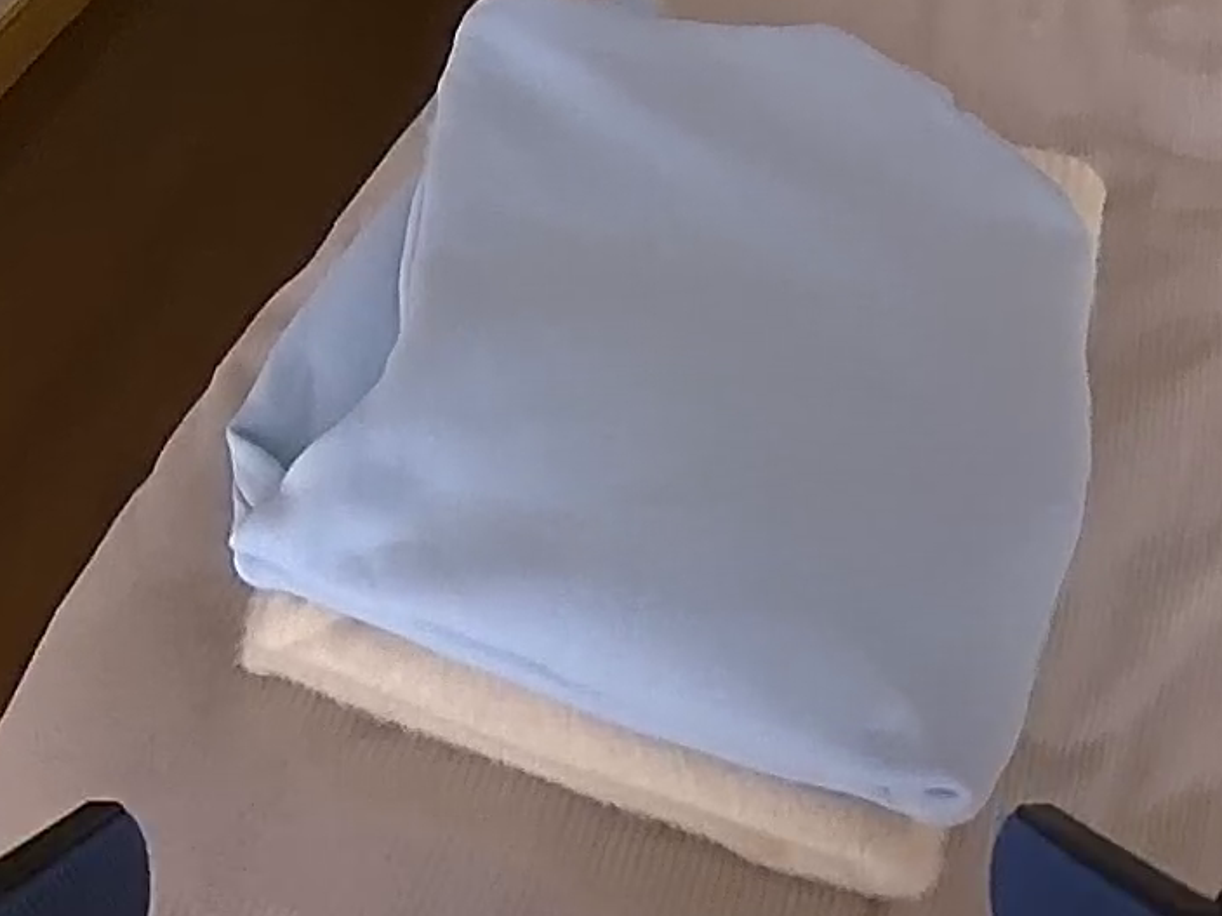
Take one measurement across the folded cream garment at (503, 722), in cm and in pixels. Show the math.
True size ≈ 22.2 cm
Endpoints: (245, 631), (937, 875)
Apparent size = √((937 - 245)² + (875 - 631)²) = 734 px
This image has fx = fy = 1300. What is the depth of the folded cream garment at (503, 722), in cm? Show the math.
Depth = focal length · true size / apparent size = 1300 · 22.2 / 734 = 39.3 cm
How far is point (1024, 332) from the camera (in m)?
0.396
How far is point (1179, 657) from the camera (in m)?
0.429
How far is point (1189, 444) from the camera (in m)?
0.462
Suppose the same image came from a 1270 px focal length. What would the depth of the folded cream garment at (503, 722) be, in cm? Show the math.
Depth = focal length · true size / apparent size = 1270 · 22.2 / 734 = 38.4 cm
